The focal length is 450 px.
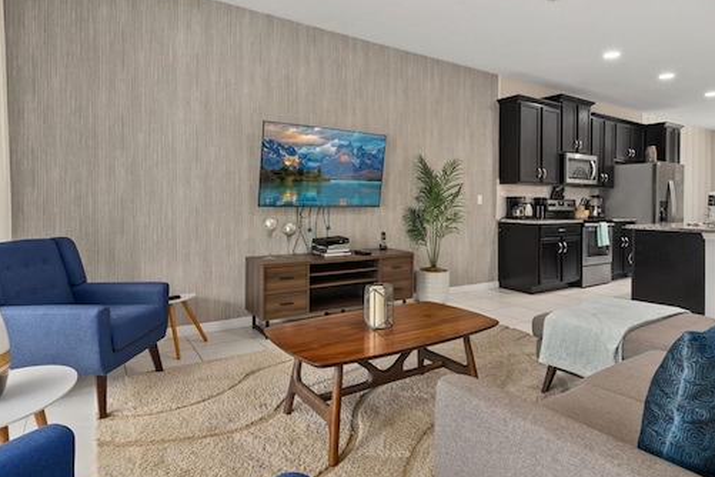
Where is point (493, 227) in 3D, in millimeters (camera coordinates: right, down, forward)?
(1740, -141, 5626)

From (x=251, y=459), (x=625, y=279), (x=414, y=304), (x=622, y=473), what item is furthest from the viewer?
(x=625, y=279)

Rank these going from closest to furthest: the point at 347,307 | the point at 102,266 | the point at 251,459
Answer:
the point at 251,459, the point at 102,266, the point at 347,307

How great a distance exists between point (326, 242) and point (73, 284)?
6.28 ft

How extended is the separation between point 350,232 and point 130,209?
1.93 metres

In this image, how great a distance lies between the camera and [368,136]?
4394 mm

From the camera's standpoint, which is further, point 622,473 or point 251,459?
point 251,459

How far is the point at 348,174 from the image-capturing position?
4334 mm

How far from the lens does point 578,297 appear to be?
5013mm

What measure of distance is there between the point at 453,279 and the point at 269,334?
11.4 feet

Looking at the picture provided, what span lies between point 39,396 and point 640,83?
6659 millimetres

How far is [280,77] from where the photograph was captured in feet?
13.1

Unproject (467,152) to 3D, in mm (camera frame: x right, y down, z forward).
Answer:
(1330, -1044, 5290)

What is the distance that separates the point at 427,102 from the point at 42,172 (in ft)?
11.7

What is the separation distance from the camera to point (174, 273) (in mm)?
3634

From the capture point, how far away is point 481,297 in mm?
5041

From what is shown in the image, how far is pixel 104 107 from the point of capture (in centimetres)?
333

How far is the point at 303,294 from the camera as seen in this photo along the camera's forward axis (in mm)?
3799

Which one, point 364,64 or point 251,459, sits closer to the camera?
point 251,459

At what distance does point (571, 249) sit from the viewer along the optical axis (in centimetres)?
549

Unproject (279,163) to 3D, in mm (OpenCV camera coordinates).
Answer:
(-681, -661, 3956)

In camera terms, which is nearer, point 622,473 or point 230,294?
point 622,473

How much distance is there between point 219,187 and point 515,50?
3.31 m
